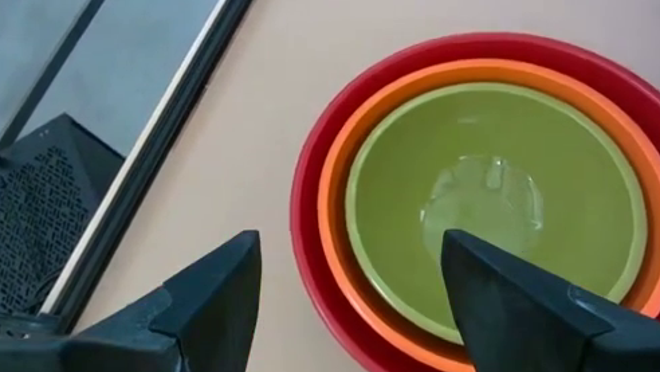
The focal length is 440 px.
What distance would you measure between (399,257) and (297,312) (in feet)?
0.392

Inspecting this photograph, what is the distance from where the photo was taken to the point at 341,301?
0.280 metres

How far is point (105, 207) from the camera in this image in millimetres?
446

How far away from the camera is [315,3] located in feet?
1.729

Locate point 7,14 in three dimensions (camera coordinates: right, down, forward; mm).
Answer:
(-1576, -838, 2011)

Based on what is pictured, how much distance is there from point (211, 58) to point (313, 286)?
0.339m

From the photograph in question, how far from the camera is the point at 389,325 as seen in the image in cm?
26.9

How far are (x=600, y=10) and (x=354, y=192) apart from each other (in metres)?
0.354

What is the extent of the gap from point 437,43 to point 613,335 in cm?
30.6

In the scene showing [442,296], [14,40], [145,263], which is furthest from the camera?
[14,40]

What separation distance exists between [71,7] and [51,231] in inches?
64.69

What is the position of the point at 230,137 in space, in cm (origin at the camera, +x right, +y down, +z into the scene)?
(-11.0, -5.3, 47.1)

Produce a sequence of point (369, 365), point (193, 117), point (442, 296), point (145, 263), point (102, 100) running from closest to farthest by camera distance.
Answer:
point (369, 365) < point (442, 296) < point (145, 263) < point (193, 117) < point (102, 100)

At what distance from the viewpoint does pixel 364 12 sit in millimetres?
508

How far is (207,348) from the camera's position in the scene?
6.9cm

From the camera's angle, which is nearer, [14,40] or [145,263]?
[145,263]

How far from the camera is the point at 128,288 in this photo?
42.0 cm

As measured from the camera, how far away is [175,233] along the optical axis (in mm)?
436

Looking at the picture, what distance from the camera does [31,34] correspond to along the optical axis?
6.308ft

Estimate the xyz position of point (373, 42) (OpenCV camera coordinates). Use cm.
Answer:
(4.9, -16.2, 48.9)

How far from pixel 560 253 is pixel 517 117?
0.105 meters

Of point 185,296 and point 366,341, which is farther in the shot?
point 366,341

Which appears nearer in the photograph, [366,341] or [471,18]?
[366,341]
